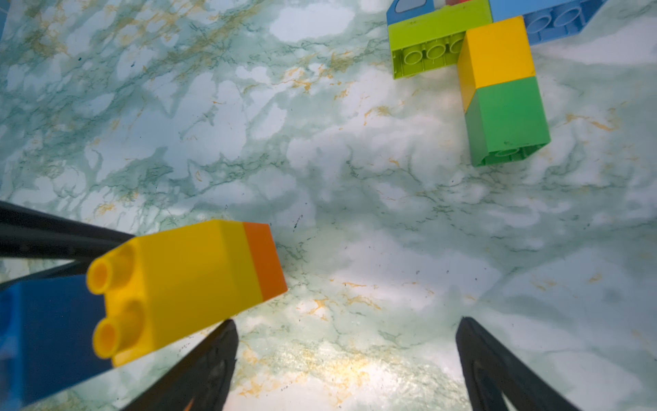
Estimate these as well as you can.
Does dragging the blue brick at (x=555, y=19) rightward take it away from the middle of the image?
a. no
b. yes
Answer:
b. yes
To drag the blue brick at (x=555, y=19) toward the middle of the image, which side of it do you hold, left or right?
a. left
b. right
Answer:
a. left
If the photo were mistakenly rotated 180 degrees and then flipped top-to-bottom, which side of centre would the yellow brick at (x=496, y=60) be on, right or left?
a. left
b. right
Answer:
a. left
